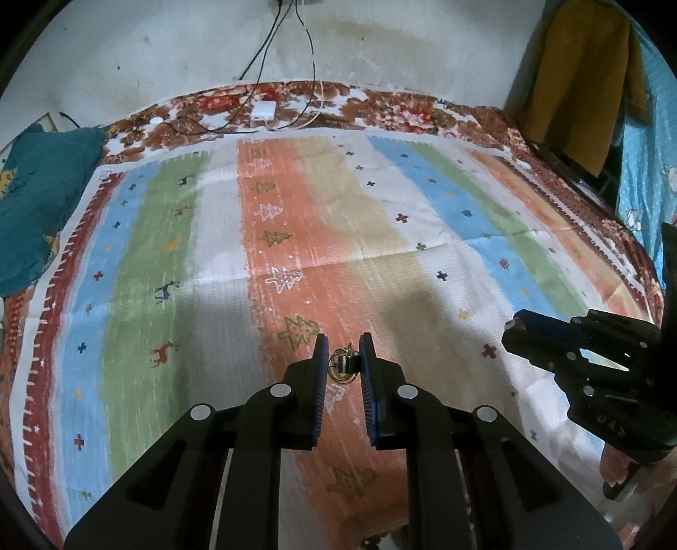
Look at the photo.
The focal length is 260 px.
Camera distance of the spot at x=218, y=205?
35.6 cm

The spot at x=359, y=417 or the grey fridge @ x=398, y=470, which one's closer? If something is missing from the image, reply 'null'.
null

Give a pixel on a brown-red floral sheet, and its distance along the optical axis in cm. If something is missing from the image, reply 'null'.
x=394, y=110, 73.2 cm

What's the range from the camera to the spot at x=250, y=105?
63.5 cm

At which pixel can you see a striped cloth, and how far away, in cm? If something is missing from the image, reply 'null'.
x=339, y=220, 36.8 cm

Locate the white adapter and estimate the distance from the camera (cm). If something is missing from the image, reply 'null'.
x=263, y=110, 62.3 cm

